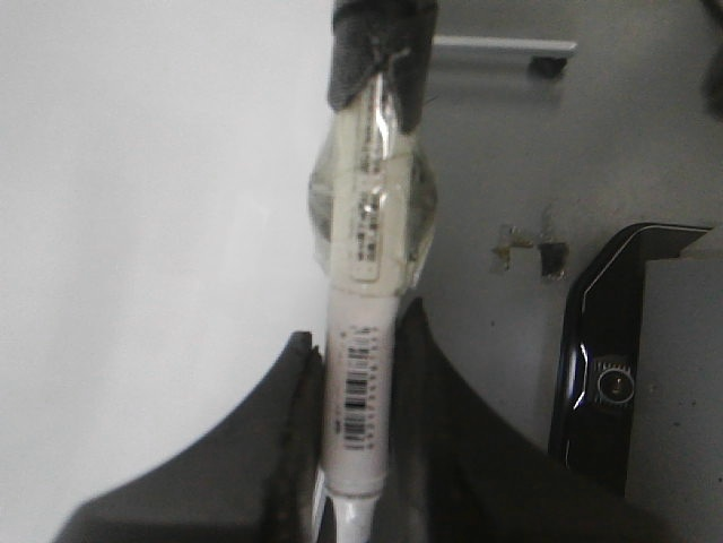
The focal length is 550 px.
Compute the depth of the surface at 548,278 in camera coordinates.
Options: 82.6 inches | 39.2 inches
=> 39.2 inches
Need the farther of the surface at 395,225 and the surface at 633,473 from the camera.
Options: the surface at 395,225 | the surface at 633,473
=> the surface at 633,473
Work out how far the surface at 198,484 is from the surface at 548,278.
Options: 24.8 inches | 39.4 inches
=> 39.4 inches
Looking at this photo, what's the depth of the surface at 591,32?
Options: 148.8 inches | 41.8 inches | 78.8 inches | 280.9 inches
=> 41.8 inches
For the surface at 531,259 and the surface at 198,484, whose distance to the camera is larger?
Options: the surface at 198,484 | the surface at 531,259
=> the surface at 531,259
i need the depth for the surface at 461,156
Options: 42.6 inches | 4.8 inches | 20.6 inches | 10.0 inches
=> 42.6 inches
